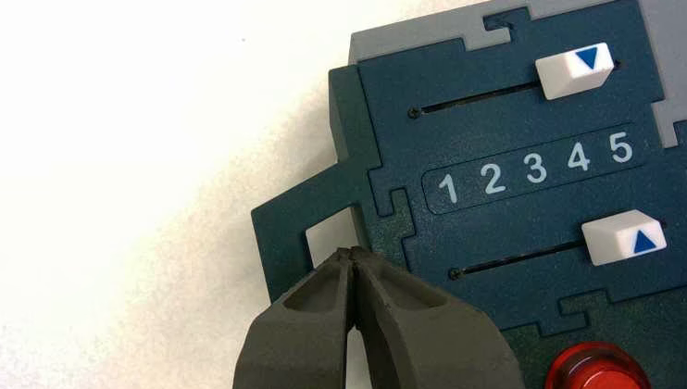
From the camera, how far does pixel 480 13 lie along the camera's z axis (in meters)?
0.142

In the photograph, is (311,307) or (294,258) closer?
(311,307)

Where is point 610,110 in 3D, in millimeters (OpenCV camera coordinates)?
(92, -29, 142)

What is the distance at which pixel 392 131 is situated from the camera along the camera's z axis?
139 mm

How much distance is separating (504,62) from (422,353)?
4.29 inches

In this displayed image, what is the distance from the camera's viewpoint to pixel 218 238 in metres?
0.215

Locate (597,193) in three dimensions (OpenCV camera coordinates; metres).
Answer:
(0.086, 0.000, 0.140)

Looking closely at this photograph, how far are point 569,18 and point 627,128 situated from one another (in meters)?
0.043

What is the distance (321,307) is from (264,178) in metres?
0.137

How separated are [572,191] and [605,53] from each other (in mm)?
45

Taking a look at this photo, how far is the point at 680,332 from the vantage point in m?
0.139

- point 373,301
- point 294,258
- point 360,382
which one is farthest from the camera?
point 360,382

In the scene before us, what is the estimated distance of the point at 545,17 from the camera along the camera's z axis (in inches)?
5.63

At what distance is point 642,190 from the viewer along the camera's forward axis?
141 millimetres

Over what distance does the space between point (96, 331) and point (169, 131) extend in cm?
11.6

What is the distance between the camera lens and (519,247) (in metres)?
0.138

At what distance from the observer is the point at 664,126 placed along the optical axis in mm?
142

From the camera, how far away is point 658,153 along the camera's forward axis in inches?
5.57

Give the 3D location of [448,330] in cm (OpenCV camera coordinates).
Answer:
(2.1, 2.7, 8.0)

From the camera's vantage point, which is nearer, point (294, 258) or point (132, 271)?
point (294, 258)

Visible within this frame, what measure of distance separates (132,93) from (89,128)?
3.1 cm

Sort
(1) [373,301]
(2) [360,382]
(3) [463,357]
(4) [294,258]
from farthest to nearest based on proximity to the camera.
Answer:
1. (2) [360,382]
2. (4) [294,258]
3. (1) [373,301]
4. (3) [463,357]

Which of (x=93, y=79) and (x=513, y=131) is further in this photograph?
(x=93, y=79)
